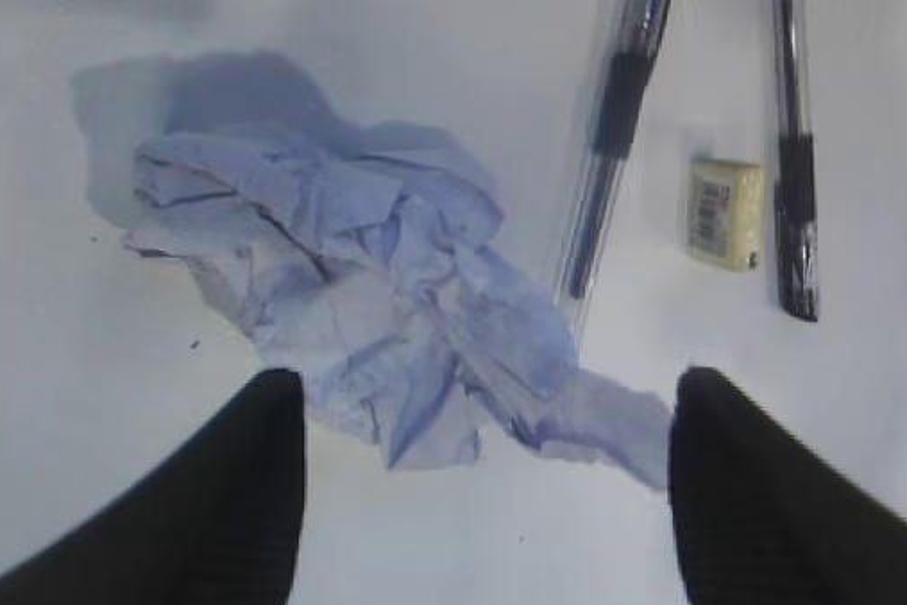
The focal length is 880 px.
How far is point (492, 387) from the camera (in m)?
0.187
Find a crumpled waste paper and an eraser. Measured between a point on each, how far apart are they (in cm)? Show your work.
Crumpled waste paper: at (351, 264), depth ≈ 18.8 cm
Eraser: at (723, 212), depth ≈ 26.7 cm
Offset in the image plane ≈ 10.2 cm
Depth offset = 26.7 − 18.8 = 7.9 cm
Total distance = √(offset in the image plane² + depth offset²) = √(10.2² + 7.9²) = 12.9 cm
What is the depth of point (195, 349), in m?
0.208
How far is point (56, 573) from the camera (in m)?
0.073
